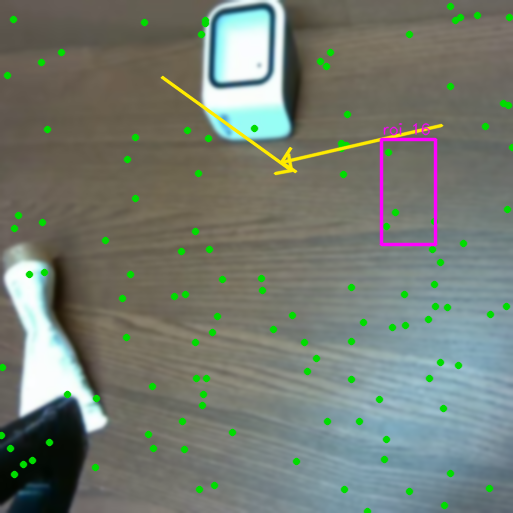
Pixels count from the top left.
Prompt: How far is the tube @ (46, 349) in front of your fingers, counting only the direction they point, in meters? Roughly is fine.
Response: 0.29 m

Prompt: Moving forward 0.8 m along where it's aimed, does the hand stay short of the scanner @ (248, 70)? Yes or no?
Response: no

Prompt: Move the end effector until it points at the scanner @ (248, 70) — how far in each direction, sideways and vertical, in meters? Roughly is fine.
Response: 0.06 m left, 0.05 m up

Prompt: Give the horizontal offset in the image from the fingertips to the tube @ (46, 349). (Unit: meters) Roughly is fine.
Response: 0.25 m left

